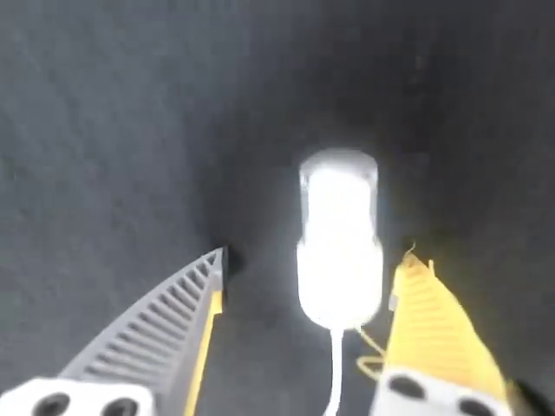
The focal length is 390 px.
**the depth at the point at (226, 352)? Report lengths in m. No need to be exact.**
The camera is 0.18 meters from the point at (226, 352).

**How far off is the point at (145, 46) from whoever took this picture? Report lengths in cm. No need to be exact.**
The camera is 11 centimeters from the point at (145, 46).

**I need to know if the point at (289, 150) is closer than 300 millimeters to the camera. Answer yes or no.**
Yes.

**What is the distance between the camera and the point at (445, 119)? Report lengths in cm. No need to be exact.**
It's about 11 centimeters away.

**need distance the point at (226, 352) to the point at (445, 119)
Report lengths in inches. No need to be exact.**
5 inches

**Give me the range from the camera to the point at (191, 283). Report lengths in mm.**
Approximately 108 millimeters.

